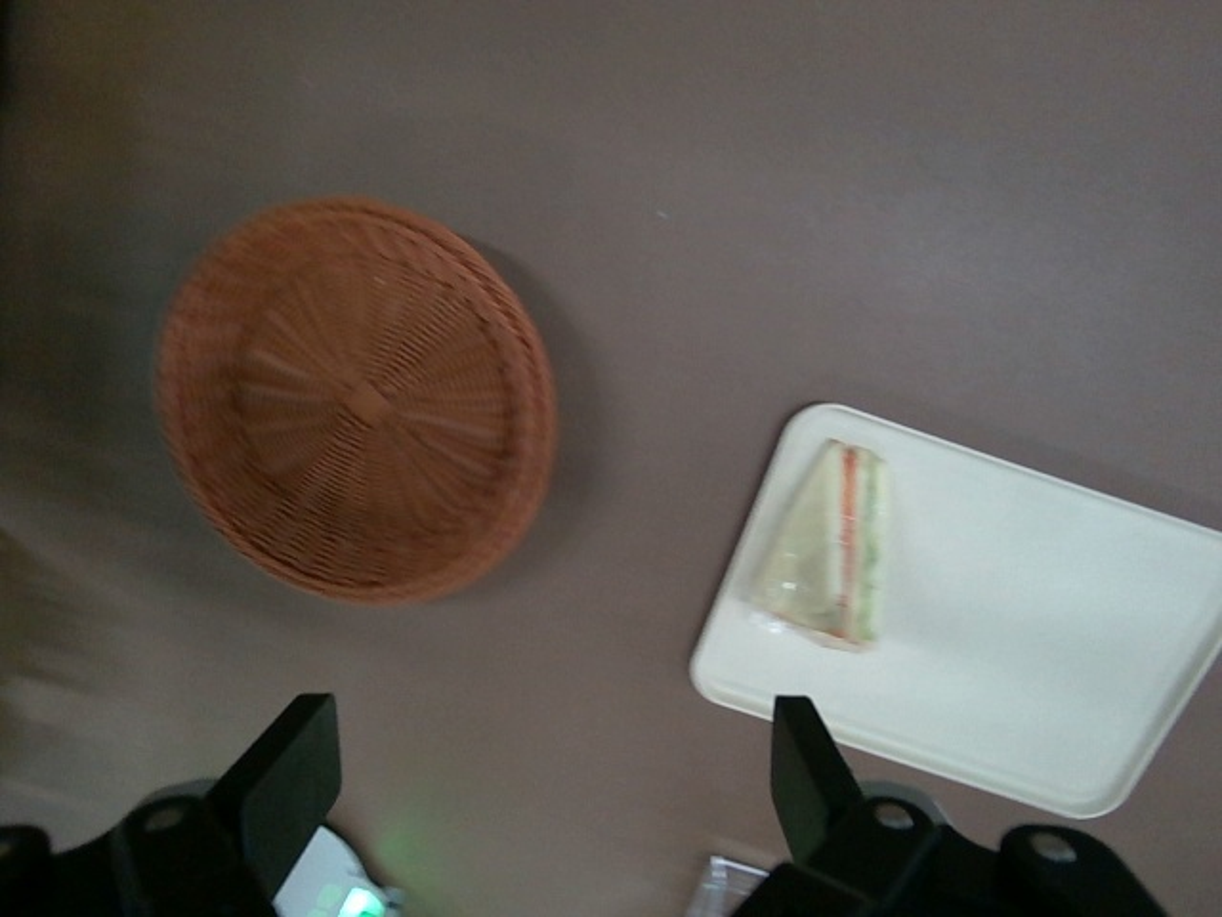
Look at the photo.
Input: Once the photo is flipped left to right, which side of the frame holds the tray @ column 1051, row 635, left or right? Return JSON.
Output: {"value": "left"}
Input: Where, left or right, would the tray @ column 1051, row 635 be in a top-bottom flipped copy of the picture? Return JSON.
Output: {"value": "right"}
